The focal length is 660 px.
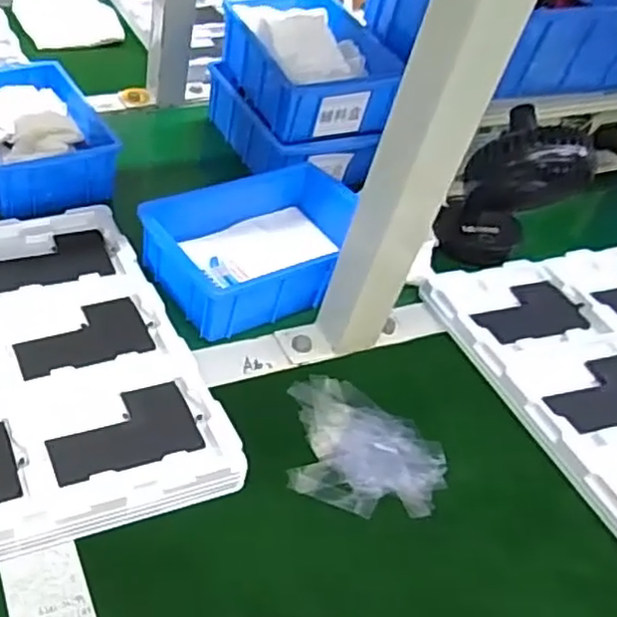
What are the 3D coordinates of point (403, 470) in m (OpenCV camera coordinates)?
(0.066, 0.123, 0.513)

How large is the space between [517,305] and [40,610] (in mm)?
499

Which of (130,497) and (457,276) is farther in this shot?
(457,276)

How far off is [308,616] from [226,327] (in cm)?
24.3

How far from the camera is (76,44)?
91.7 centimetres

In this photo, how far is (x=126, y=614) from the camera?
0.373 metres

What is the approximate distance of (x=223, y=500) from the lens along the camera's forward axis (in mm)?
457

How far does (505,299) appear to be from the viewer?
67.8 centimetres

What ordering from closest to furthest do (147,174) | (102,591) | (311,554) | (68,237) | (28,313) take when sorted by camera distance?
(102,591), (311,554), (28,313), (68,237), (147,174)

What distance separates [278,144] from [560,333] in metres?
0.321

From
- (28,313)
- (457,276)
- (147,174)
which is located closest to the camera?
(28,313)

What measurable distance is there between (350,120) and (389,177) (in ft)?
0.861

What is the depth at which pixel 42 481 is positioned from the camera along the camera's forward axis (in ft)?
1.286

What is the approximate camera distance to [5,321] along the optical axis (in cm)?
49.0

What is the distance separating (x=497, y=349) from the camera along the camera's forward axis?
2.009 ft

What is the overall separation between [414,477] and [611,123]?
1.731ft

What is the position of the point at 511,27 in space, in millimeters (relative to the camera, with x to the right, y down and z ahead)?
(104, -154, 441)

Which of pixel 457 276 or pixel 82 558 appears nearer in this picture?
pixel 82 558

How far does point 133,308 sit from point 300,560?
0.244 meters

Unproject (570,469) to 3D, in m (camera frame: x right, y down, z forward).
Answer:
(0.187, 0.125, 0.545)

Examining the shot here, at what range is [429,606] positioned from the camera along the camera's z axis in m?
0.416

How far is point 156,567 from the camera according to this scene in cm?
40.6

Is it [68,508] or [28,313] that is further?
[28,313]
